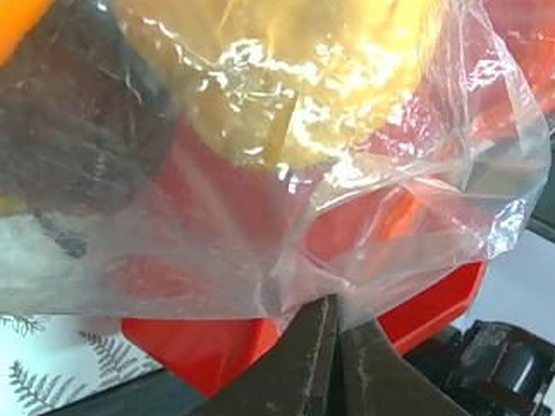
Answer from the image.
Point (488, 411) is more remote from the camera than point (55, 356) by 21.2 cm.
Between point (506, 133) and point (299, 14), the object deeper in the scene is point (506, 133).
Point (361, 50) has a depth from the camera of 10.3 cm.
